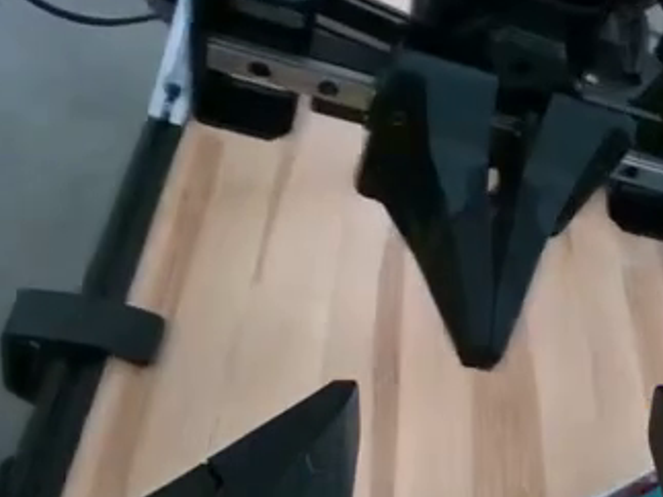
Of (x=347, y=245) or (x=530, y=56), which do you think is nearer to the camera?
(x=530, y=56)

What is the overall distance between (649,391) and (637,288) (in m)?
0.090

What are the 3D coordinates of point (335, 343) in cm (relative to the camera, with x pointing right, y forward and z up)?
(0.3, 36.3, -5.2)

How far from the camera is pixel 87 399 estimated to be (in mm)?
308

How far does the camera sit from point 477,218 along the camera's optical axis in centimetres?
17.6

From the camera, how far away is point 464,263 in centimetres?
17.1

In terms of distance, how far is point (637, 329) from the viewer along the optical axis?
44.9 centimetres

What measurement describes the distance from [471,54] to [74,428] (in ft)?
0.734

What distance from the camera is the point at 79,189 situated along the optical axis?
1371 mm

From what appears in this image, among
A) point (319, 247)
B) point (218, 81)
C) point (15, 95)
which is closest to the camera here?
point (218, 81)

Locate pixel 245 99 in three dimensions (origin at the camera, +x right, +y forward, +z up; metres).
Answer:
(-0.027, 0.228, 0.048)

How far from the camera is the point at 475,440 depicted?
354 millimetres

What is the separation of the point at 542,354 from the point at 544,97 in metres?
0.249

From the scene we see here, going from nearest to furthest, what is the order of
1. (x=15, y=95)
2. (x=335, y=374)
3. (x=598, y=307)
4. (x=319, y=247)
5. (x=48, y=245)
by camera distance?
(x=335, y=374) < (x=319, y=247) < (x=598, y=307) < (x=48, y=245) < (x=15, y=95)

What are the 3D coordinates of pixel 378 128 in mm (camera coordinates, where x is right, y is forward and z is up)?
(14, 198, 35)

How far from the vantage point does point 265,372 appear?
13.41 inches

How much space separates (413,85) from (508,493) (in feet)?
0.806

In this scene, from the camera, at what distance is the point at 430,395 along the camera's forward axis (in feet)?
1.187

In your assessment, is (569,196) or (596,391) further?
(596,391)

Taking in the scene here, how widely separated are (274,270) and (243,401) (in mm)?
81

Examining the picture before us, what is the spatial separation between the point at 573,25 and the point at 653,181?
2.34 inches

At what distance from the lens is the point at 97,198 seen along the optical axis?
137.2 centimetres
